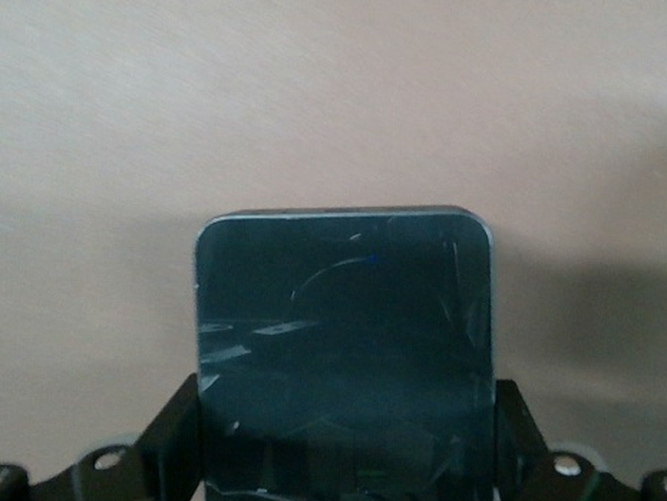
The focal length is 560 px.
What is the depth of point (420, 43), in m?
0.170
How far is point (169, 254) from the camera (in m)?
0.169
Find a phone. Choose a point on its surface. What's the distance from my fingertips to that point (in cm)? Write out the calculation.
Where the fingertips would meet: pixel (357, 399), depth ≈ 16.4 cm
Phone: pixel (343, 323), depth ≈ 13.5 cm
Ahead = object depth - fingertip depth = 13.5 - 16.4 = -2.9 cm
Right of the fingertips ≈ -0.1 cm
Down from the fingertips ≈ -2.9 cm
Straight-line distance = √(ahead² + right² + down²) = √((-2.9)² + (-0.1)² + (-2.9)²) = 4.1 cm
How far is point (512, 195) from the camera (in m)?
0.172
